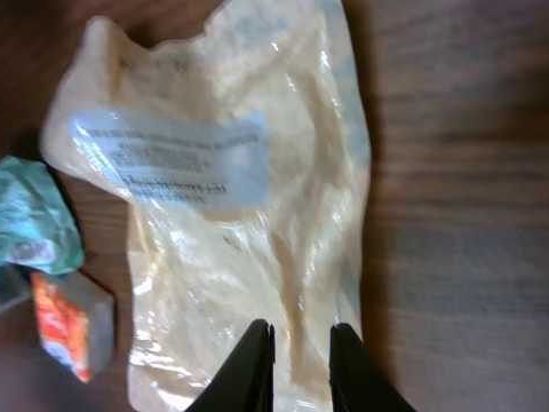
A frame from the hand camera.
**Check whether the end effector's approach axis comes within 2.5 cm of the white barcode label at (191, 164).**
Nope

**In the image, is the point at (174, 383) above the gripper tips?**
Nope

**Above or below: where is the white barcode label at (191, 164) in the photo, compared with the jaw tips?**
Above

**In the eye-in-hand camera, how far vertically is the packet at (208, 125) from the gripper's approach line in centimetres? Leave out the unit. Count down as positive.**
-4.2

